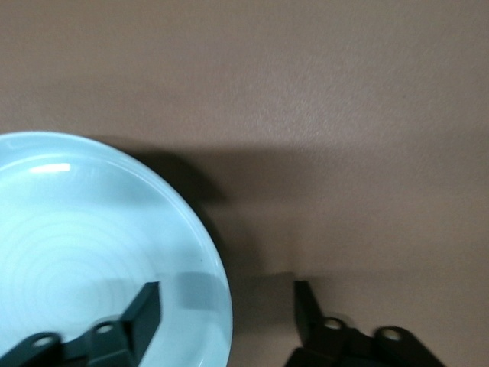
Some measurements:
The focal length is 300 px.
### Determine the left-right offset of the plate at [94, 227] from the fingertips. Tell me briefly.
Should be 8 cm to the left.

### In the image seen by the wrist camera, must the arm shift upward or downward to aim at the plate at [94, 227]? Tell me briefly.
Needs to go up.

